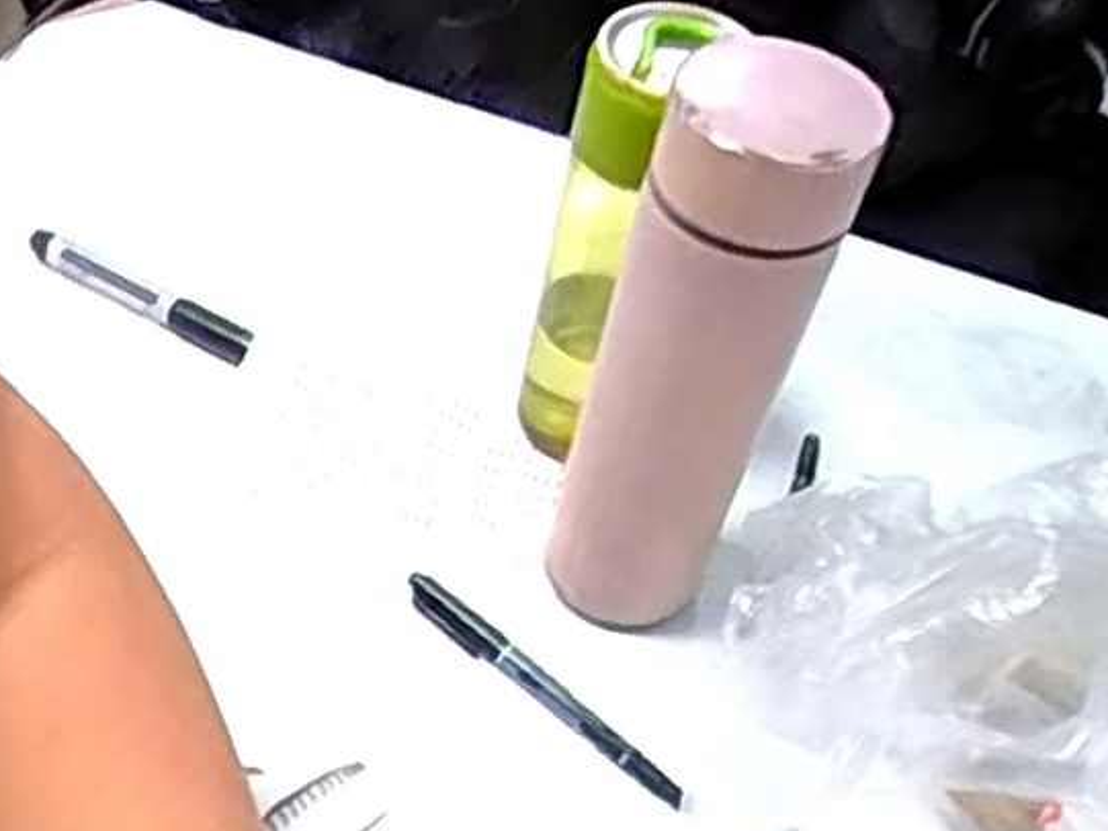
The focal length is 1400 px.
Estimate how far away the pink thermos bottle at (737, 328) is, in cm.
47.3
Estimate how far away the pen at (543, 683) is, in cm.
54.6
